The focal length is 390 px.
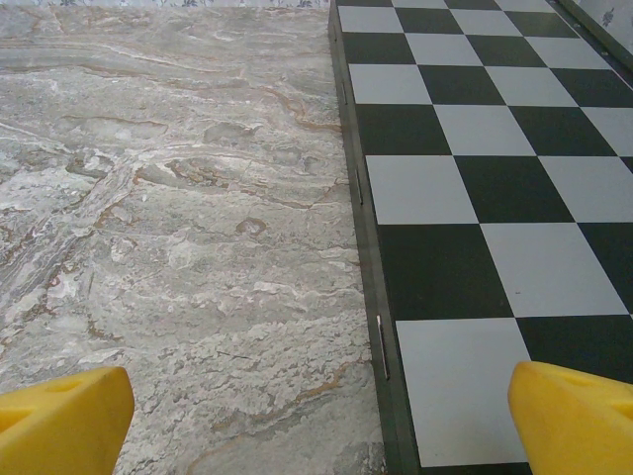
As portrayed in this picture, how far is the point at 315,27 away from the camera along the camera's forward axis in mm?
323

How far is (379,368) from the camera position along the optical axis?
13.8 centimetres

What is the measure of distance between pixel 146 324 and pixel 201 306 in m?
0.022

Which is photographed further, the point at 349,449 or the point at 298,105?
the point at 298,105

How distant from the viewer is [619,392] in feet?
0.241

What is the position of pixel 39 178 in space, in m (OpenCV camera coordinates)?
(-0.150, -0.031, 0.205)

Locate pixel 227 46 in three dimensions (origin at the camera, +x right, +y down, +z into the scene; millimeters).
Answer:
(-71, -149, 300)

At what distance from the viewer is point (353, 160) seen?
0.631ft

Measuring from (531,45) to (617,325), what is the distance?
0.190 meters

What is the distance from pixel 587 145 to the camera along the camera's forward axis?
0.588ft

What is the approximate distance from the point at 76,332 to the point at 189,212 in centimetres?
7.2

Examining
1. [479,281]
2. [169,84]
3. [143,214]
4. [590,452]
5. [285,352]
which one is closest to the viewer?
[590,452]

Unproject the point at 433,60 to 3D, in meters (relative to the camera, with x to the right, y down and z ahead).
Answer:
(0.065, -0.099, 0.217)

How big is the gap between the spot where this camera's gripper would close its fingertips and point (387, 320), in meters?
0.041

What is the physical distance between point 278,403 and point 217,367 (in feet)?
0.090

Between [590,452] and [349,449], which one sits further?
[349,449]

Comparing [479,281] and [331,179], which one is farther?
[331,179]

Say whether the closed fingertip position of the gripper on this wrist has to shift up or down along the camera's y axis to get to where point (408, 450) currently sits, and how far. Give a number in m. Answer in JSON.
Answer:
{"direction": "down", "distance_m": 0.022}

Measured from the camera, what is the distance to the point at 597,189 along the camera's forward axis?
0.160 metres

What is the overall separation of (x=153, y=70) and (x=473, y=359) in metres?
0.276

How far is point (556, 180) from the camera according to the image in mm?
162

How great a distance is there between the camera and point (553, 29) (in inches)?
9.95

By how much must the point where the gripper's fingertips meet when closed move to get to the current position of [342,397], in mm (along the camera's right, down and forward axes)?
(8, 24, 50)

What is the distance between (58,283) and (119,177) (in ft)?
0.218

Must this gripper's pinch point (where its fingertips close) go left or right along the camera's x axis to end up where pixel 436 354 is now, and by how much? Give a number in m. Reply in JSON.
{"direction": "right", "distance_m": 0.034}

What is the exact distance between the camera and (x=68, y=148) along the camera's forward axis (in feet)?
0.723

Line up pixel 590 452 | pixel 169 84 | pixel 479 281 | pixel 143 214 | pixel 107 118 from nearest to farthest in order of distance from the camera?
pixel 590 452 → pixel 479 281 → pixel 143 214 → pixel 107 118 → pixel 169 84
